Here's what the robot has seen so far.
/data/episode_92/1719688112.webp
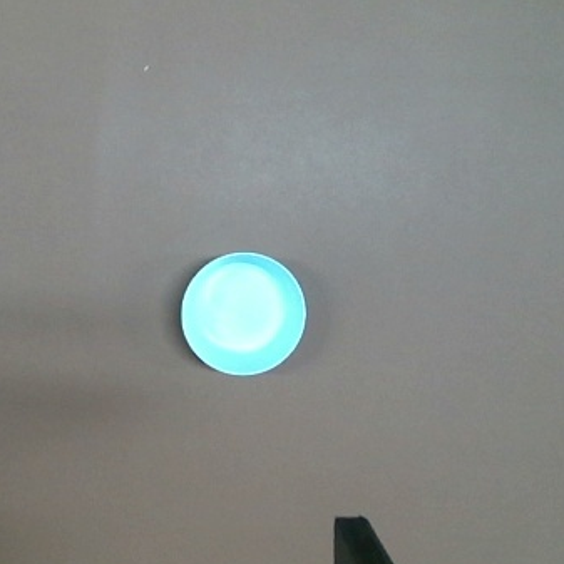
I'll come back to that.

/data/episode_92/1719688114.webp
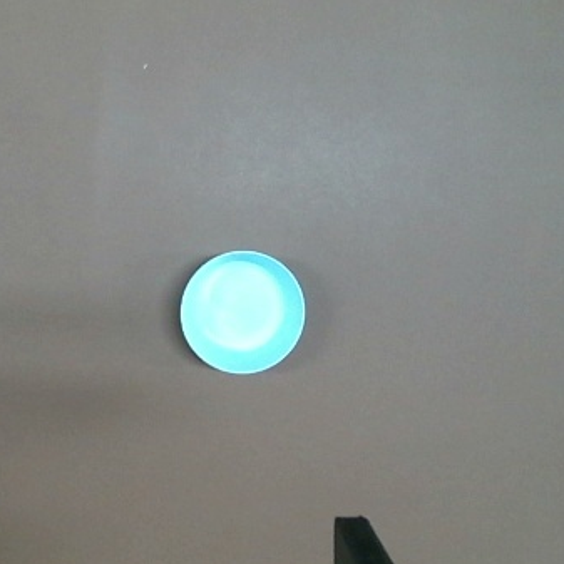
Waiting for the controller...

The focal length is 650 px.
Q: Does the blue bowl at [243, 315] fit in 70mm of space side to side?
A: No.
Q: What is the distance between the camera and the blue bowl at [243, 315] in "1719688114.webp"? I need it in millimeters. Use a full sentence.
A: The camera sees the blue bowl at [243, 315] in "1719688114.webp" at a depth of 664mm.
